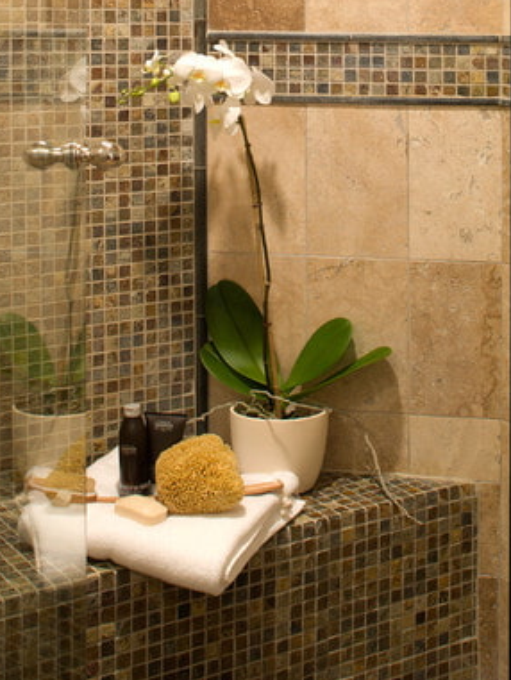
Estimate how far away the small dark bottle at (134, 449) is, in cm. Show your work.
Opposite edges: (133, 403), (135, 494)
Real size ≈ 15.8 cm
Size in pixels = √((135 − 133)² + (494 − 403)²) = 91 px
Focal length ≈ 1360 px
Depth = focal length × real size ÷ size in pixels = 1360 × 15.8 ÷ 91 = 236.1 cm
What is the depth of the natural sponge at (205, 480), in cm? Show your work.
Opposite edges: (154, 481), (244, 481)
Real size ≈ 14.9 cm
Size in pixels = 244 − 154 = 90 px
Depth = focal length × real size ÷ size in pixels = 1360 × 14.9 ÷ 90 = 225.2 cm
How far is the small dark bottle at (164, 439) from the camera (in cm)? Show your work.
Opposite edges: (151, 409), (151, 481)
Real size ≈ 12.9 cm
Size in pixels = 481 − 409 = 72 px
Depth = focal length × real size ÷ size in pixels = 1360 × 12.9 ÷ 72 = 243.7 cm
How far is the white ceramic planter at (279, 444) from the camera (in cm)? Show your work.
Opposite edges: (231, 445), (326, 445)
Real size ≈ 17.8 cm
Size in pixels = 326 − 231 = 95 px
Depth = focal length × real size ÷ size in pixels = 1360 × 17.8 ÷ 95 = 254.8 cm
